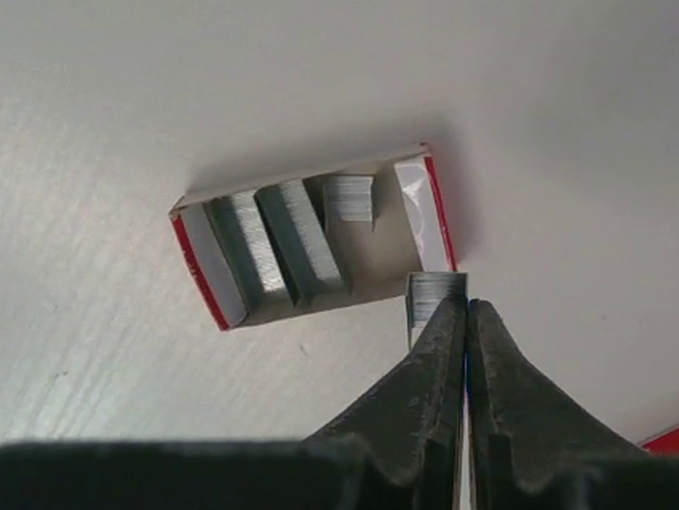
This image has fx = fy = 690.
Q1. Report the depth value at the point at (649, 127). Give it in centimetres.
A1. 16.4

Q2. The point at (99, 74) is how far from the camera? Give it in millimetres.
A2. 179

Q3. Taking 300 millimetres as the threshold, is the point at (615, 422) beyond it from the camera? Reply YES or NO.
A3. NO

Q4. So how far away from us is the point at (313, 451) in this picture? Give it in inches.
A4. 1.4

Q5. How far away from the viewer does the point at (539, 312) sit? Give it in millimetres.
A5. 193

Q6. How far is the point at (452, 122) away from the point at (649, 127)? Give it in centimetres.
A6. 5.1

